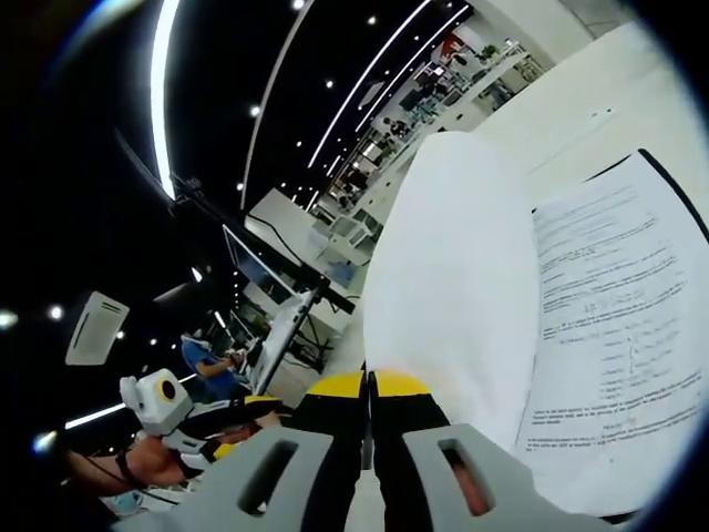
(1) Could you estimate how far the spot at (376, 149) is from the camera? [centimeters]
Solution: The picture puts the spot at (376, 149) at a depth of 526 cm.
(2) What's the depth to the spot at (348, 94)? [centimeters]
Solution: The distance between the lens and the spot at (348, 94) is 394 cm.
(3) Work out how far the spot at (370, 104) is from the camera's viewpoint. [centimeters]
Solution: The distance from the camera to the spot at (370, 104) is 508 cm.
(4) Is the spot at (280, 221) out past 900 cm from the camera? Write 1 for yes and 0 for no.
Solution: 0
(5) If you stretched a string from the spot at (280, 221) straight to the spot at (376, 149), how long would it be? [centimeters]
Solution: Measured point to point, the spot at (280, 221) and the spot at (376, 149) are 294 cm apart.
